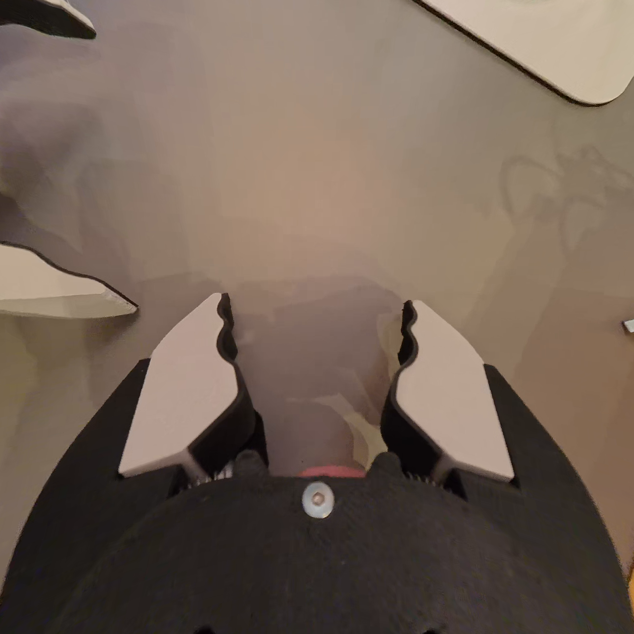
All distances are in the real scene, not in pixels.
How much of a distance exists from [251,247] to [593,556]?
0.508ft

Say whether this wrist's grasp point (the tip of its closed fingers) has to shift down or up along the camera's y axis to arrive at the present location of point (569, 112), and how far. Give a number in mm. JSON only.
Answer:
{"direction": "up", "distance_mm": 127}

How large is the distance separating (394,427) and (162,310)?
0.414 ft

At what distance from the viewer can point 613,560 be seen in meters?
0.046

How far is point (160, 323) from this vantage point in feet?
0.452

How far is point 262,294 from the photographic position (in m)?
0.144

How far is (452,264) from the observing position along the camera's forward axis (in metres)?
0.154

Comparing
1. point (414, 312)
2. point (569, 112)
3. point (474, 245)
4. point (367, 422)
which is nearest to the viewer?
point (414, 312)

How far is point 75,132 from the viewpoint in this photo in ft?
0.501

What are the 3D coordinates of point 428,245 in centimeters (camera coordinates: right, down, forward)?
(6.5, -4.2, 15.6)

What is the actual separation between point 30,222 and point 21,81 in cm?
9.1

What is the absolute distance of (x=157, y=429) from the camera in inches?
2.54

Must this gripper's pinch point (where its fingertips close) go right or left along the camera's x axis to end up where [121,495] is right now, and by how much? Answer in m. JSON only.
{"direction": "left", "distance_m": 0.039}

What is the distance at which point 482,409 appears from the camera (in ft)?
0.233

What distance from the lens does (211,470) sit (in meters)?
0.067

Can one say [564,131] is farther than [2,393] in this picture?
Yes

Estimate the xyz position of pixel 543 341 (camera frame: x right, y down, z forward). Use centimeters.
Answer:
(12.7, 1.4, 14.9)

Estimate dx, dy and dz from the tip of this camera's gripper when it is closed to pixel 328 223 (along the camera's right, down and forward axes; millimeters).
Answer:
(6, -44, 10)

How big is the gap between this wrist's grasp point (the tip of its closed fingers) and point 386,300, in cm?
3.9

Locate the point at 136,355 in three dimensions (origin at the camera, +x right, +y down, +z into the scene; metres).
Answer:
(-0.091, 0.019, 0.134)

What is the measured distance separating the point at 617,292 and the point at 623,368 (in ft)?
0.146

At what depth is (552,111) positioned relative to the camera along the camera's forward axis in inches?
6.99

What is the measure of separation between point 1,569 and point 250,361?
134 mm

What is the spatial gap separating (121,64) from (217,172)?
3.67 inches

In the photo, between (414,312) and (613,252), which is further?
(613,252)

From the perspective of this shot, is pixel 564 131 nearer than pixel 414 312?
No

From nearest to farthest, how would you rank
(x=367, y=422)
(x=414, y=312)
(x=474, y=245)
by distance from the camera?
1. (x=414, y=312)
2. (x=367, y=422)
3. (x=474, y=245)
